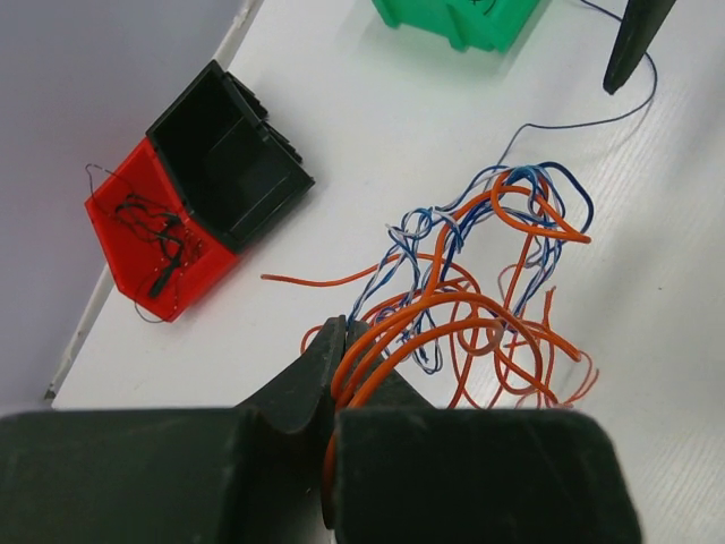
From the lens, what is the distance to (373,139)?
470mm

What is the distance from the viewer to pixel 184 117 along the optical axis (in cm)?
51.3

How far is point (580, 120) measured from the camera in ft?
1.255

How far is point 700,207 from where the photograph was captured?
33.3 cm

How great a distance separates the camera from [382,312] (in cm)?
42.8

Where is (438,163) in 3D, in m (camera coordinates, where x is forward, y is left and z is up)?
(0.433, -0.071, 0.112)

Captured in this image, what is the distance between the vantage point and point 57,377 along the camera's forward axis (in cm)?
65.0

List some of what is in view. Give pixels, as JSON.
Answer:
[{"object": "thin dark strand", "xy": [589, 124]}, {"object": "cables", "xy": [476, 295]}]

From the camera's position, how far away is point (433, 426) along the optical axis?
0.033 m

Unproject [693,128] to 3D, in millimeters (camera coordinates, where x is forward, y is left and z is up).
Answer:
(345, -258, 118)

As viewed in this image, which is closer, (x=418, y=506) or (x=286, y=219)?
(x=418, y=506)

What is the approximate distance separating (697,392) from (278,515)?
1.200ft

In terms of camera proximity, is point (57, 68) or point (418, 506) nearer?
point (418, 506)

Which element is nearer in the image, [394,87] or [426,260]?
[426,260]

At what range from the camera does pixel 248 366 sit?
486mm

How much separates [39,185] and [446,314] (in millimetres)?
498

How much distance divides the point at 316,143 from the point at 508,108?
209 mm

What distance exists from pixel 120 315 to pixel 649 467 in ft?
1.998
